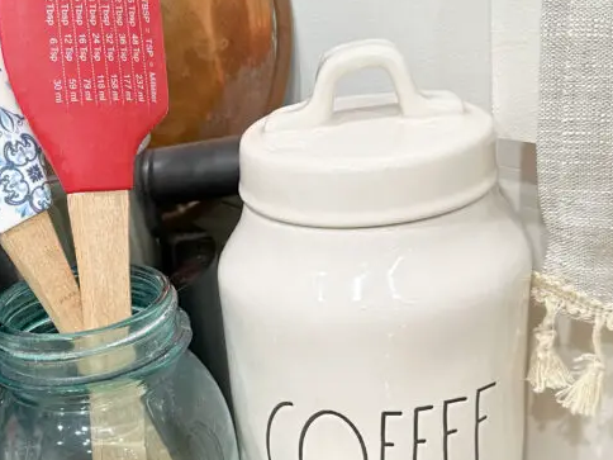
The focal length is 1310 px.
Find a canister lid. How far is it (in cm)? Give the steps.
Position in the image: (367, 151)
Opposite edges: (241, 164), (493, 138)
Span in pixels = √((493 − 241)² + (164 − 138)²) = 253 px
Actual span ≈ 8.9 cm
Distance from the camera = focal length × actual span / span in pixels = 1310 × 8.9 / 253 = 46.1 cm
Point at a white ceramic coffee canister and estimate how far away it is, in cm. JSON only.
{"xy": [381, 351], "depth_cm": 46.6}
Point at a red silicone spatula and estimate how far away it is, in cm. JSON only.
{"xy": [94, 153], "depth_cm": 47.9}
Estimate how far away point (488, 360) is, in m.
0.480
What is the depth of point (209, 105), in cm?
61.9
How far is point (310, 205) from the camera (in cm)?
45.9
